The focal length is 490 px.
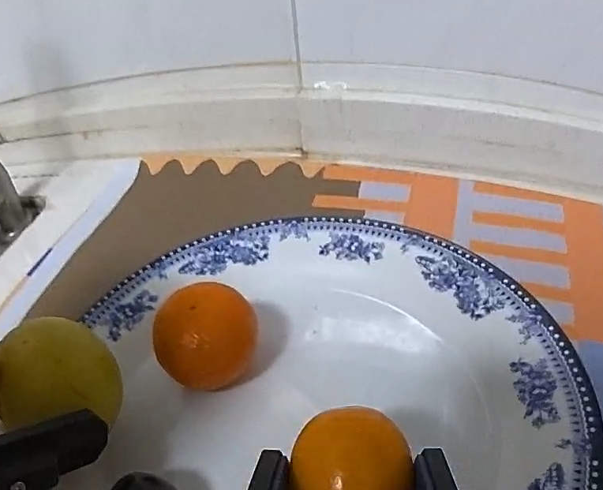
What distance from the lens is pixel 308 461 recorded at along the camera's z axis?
0.337ft

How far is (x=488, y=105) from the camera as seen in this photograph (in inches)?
10.63

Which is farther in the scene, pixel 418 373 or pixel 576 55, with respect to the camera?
pixel 576 55

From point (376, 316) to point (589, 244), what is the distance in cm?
12.7

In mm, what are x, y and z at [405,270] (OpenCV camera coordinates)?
(45, 11, 210)

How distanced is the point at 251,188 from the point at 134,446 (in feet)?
0.548

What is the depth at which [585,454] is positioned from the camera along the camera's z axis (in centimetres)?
12.6

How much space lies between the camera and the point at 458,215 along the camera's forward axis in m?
0.249

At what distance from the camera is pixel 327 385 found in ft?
0.567

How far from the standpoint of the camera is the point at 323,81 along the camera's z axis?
302mm

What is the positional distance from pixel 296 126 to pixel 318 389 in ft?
0.629

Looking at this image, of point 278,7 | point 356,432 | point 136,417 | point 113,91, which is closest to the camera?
point 356,432

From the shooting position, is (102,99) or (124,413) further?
(102,99)

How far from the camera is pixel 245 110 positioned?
316mm

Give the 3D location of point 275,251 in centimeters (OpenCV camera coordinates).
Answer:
(-1.2, 0.3, 22.9)

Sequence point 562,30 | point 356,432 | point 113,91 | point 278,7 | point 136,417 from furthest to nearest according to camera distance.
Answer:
point 113,91
point 278,7
point 562,30
point 136,417
point 356,432

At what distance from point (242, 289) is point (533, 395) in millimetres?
130

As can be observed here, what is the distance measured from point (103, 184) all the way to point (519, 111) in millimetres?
279

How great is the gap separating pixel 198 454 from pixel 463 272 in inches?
5.15

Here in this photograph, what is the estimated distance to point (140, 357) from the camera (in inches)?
7.54

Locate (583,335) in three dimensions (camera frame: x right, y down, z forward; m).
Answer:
(0.119, 0.035, 0.179)

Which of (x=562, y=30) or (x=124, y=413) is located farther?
(x=562, y=30)

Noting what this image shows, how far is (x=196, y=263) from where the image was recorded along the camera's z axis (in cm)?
22.7
